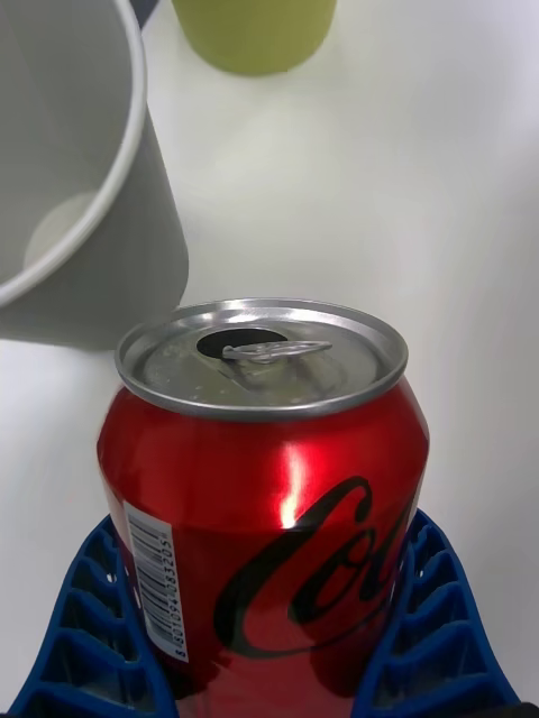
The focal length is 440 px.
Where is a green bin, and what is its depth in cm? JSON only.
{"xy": [253, 30], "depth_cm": 38.0}
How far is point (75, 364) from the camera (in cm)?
39.3
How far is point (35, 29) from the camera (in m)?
0.258
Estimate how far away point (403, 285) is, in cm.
40.5
